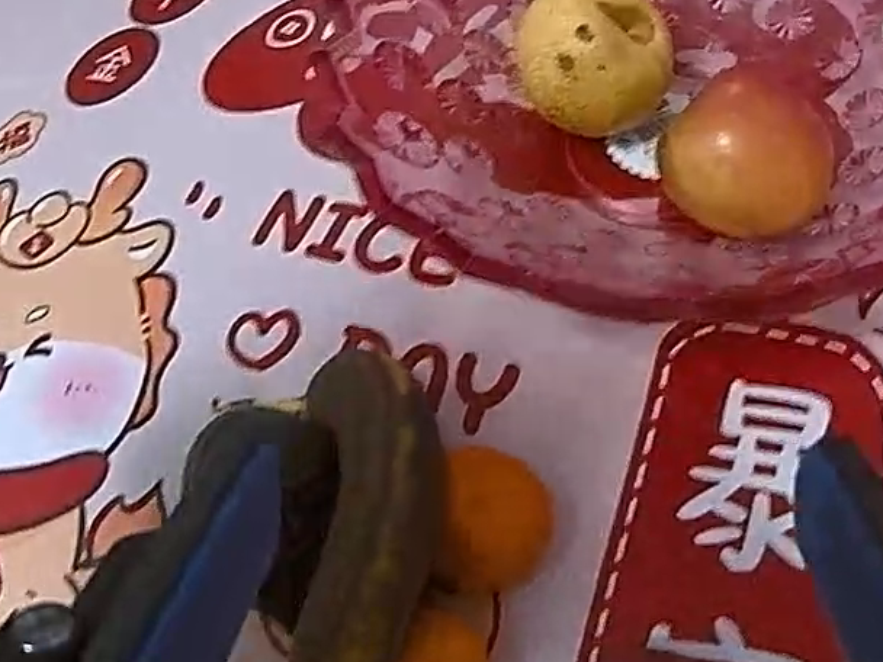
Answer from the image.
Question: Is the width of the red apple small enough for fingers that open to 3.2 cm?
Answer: No.

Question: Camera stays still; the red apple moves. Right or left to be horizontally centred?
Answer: left

